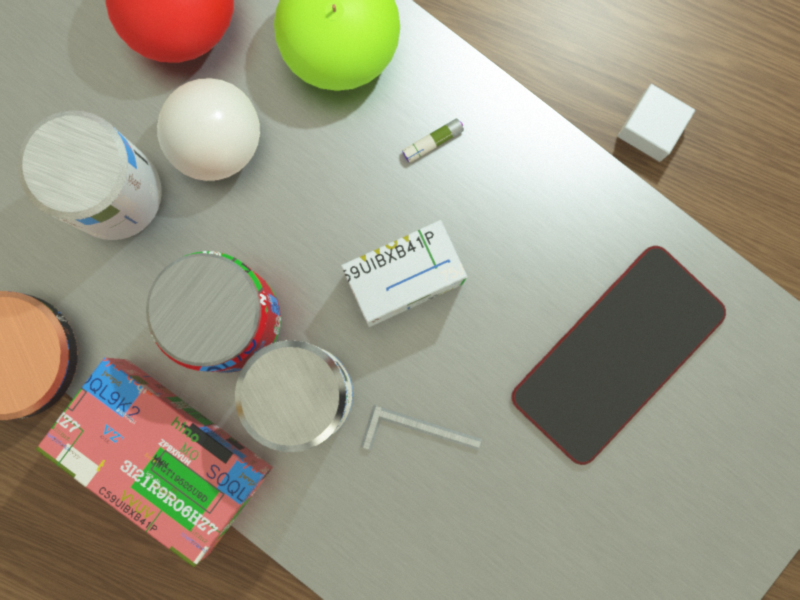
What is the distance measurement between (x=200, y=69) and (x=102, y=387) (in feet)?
0.775

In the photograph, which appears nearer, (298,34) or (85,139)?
(85,139)

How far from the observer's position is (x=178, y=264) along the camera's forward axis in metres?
0.792

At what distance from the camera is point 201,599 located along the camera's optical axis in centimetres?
90.1

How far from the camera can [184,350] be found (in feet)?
2.589

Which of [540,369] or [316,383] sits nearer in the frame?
[316,383]

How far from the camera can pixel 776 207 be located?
0.918 meters

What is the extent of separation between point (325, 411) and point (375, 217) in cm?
18.1

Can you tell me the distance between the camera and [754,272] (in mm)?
912

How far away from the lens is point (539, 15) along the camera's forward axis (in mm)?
927

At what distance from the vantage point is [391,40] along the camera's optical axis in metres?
0.867

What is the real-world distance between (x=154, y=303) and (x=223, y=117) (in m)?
0.139

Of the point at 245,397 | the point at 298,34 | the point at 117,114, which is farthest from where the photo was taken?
the point at 117,114

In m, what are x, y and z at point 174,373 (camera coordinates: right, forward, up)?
(-0.154, 0.908, -0.050)

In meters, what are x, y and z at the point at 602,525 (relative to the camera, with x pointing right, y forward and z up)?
(0.137, 0.902, -0.153)

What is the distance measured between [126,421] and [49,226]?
0.544ft

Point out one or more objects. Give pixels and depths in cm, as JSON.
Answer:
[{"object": "block", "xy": [656, 123], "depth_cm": 88.7}, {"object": "box", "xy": [404, 273], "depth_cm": 84.8}]

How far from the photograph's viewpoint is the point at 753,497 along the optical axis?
0.903m
